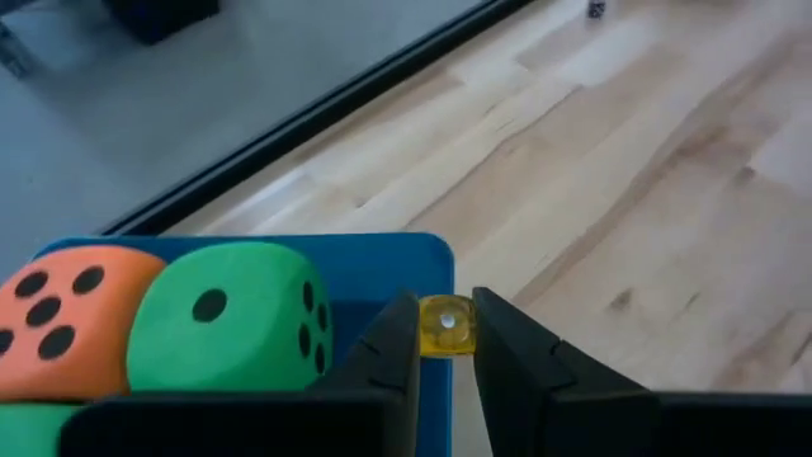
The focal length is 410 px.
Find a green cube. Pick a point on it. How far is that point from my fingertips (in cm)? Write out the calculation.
Where the fingertips would meet: pixel (447, 303), depth ≈ 11.0 cm
Green cube: pixel (232, 331), depth ≈ 18.5 cm
Ahead = object depth − fingertip depth = 18.5 − 11.0 = 7.5 cm
Right of the fingertips ≈ -9.0 cm
Down from the fingertips ≈ 2.6 cm
Distance = √(ahead² + right² + down²) = √(7.5² + (-9.0)² + 2.6²) = 12.0 cm
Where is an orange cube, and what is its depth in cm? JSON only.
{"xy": [71, 297], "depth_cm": 20.3}
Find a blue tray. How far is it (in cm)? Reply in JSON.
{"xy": [371, 265], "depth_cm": 23.3}
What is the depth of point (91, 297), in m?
0.20
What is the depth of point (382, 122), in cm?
37.4
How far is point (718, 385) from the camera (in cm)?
22.3
